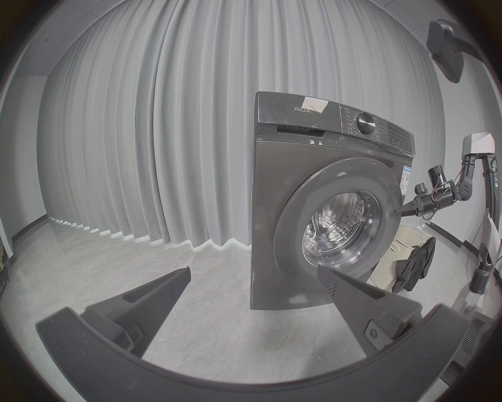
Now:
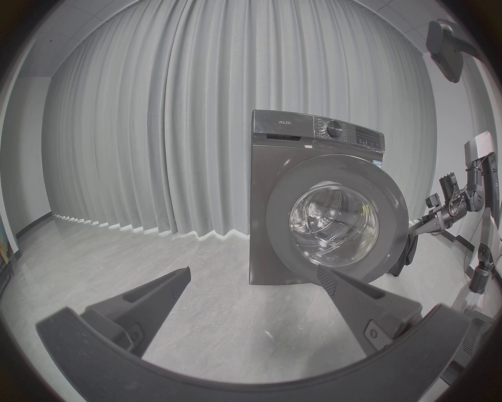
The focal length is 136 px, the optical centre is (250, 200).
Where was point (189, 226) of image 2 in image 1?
[183, 235]
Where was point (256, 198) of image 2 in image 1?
[260, 216]
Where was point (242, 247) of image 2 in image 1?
[242, 261]
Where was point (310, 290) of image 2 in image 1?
[319, 314]
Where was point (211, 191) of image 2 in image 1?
[207, 196]
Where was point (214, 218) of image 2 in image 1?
[211, 226]
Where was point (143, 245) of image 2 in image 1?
[133, 255]
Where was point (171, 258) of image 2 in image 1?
[162, 273]
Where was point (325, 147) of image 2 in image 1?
[353, 146]
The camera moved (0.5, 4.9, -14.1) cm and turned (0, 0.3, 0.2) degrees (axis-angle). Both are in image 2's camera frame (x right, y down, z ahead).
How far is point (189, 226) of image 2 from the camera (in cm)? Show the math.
Same point in image 1: (183, 235)
Lens distortion: too large to triangulate
Depth ≈ 114.6 cm
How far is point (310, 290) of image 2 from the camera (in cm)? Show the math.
Same point in image 1: (319, 314)
Lens distortion: too large to triangulate
Depth ≈ 64.2 cm
